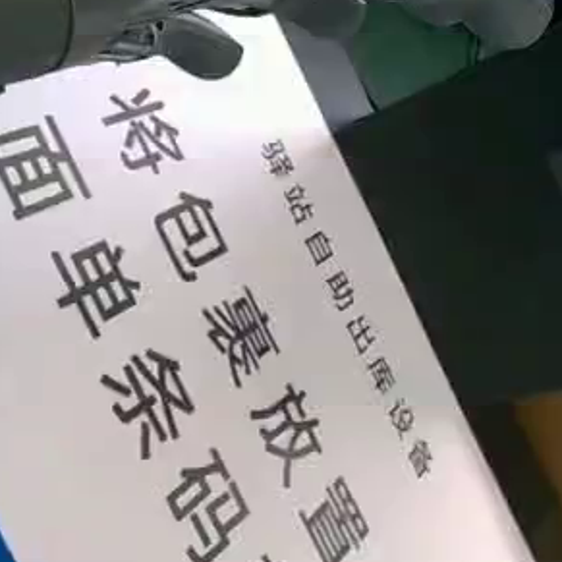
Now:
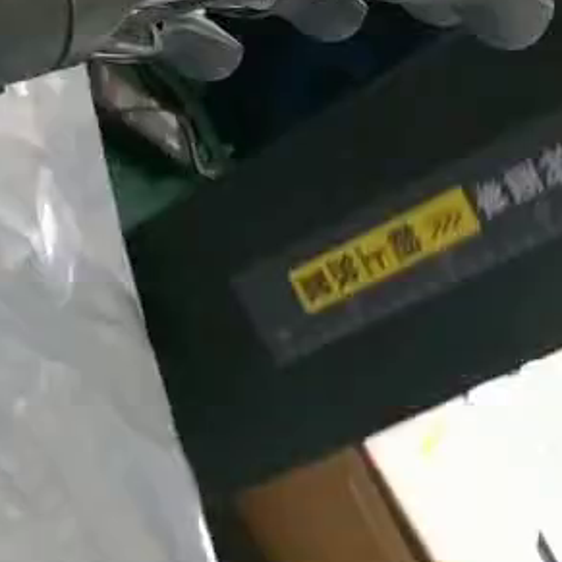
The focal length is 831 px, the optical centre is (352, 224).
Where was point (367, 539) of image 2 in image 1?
out of view
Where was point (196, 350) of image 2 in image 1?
[496, 234]
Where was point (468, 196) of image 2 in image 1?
out of view
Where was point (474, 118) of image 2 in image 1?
out of view
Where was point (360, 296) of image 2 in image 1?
out of view
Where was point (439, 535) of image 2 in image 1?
out of view
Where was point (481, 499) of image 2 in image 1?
out of view
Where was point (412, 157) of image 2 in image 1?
out of view
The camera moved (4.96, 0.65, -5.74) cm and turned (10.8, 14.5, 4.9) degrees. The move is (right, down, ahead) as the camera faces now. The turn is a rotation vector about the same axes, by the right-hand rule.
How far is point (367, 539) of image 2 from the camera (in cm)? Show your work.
In image 1: out of view, so can't triangulate
Depth by eye ~ 44.0 cm
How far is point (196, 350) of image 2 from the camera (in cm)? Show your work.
In image 1: (496, 234)
Lens distortion: small
With the camera's turn undone = (496, 234) rotated by (-10.8, -14.5, -4.9) degrees = (292, 389)
Parallax in x = 292 - 196 = 96 px
Pixels from centre = 292 - 352 = -60 px
Depth = (focal length * move right - pixels from centre * move ahead) / parallax = (831 * 4.96 - (-60) * (-5.74)) / 96 = (4121.76 - 344.4) / 96 = 3777.36 / 96 = 39.3 cm
